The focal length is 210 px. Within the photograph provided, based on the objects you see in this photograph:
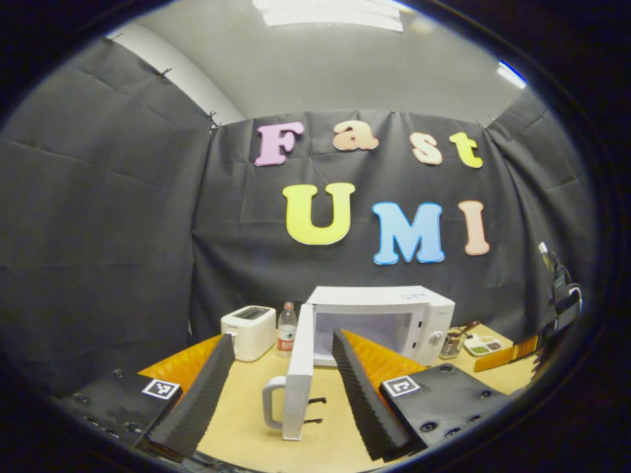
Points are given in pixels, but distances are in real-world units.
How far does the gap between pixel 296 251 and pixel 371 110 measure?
1156mm

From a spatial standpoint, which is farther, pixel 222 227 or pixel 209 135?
pixel 209 135

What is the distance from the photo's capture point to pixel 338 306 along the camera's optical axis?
550 millimetres

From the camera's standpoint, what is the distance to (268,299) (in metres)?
0.935

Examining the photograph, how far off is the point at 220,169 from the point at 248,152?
0.202 m

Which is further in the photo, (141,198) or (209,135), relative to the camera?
(209,135)

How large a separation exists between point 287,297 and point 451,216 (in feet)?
3.113

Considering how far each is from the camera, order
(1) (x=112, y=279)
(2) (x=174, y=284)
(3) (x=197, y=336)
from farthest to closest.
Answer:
(3) (x=197, y=336) → (2) (x=174, y=284) → (1) (x=112, y=279)

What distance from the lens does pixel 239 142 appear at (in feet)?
3.720

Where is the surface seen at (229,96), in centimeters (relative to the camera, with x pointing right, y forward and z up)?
(-102.0, 201.0, 211.1)

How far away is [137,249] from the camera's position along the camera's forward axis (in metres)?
0.638

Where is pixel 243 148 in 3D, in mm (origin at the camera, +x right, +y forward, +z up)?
(-418, 1121, 618)

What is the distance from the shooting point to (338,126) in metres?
1.117

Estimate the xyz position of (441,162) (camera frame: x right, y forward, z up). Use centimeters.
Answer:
(74.9, 99.3, 47.7)

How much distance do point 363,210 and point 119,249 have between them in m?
1.088

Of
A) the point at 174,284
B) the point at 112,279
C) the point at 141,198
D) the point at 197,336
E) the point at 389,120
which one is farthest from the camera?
the point at 389,120

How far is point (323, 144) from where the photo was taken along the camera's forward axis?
1093mm

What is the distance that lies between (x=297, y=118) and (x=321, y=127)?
189 millimetres

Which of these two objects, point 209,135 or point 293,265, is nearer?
point 293,265

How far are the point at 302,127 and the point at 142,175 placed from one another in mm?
951

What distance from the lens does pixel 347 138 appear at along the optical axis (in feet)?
3.575

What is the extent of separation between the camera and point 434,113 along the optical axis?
187.3 cm

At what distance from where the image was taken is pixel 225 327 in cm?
56.9
